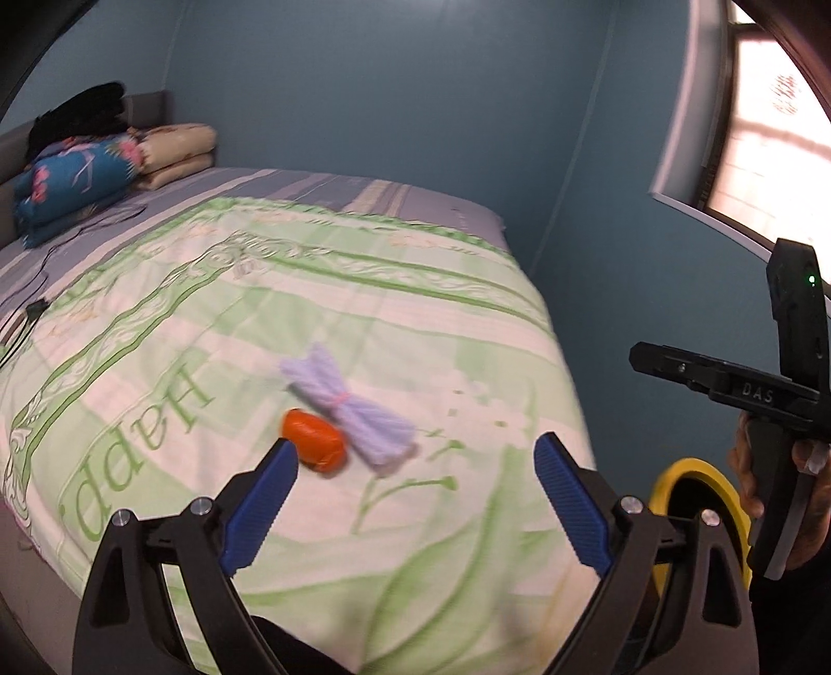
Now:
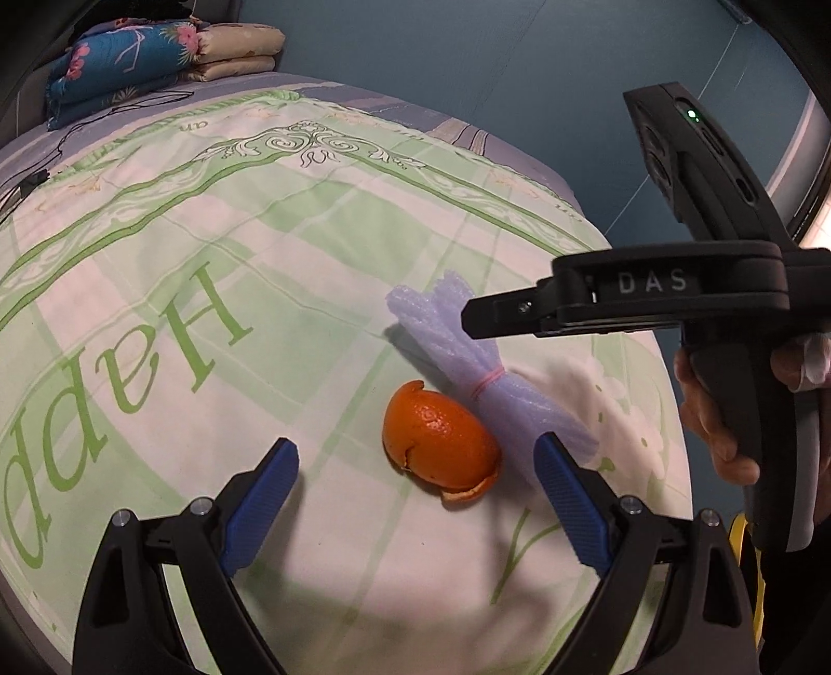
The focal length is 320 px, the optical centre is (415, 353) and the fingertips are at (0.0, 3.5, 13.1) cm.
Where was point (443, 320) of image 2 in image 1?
[312, 373]
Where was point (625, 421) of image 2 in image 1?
[481, 411]
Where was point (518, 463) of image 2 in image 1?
[363, 447]
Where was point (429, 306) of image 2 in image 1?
[305, 366]
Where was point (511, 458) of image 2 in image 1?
[354, 445]
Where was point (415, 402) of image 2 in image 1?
[289, 418]
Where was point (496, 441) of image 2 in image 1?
[343, 434]
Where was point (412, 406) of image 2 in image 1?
[288, 420]
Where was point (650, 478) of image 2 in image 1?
[506, 449]
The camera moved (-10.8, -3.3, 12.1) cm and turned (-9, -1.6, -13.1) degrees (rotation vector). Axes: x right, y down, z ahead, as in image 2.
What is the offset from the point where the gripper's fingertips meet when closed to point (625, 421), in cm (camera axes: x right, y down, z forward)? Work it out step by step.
In image 1: (481, 411)
Lens distortion: too large to triangulate
Estimated depth ~ 22.6 cm
Right of the camera ~ 17.9 cm
Down from the camera ~ 5.8 cm
Offset = (right, down, depth) - fingertips = (17.9, 5.8, 22.6) - (0.0, 3.5, 13.1) = (17.9, 2.3, 9.5) cm
Would the fingertips close on that exact spot? no
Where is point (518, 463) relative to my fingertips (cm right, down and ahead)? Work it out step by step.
In image 1: (363, 447)
Lens distortion: too large to triangulate
Estimated depth ~ 15.9 cm
Right of the camera ~ 5.5 cm
Down from the camera ~ 5.9 cm
Offset = (right, down, depth) - fingertips = (5.5, 5.9, 15.9) - (0.0, 3.5, 13.1) = (5.5, 2.4, 2.8) cm
Would the fingertips close on that exact spot? no
